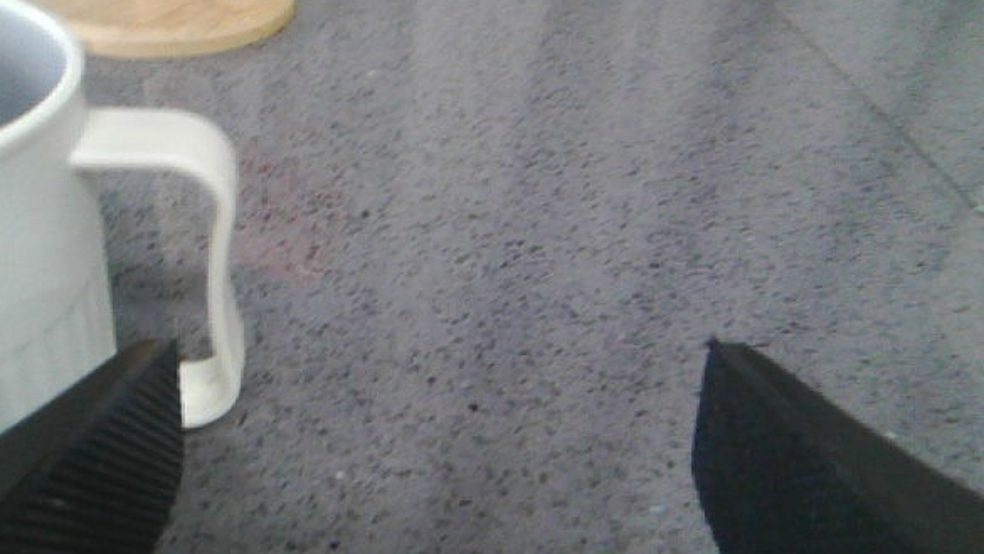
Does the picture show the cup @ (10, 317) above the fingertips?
yep
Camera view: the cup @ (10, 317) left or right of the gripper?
left
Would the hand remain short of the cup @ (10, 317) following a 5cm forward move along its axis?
nope
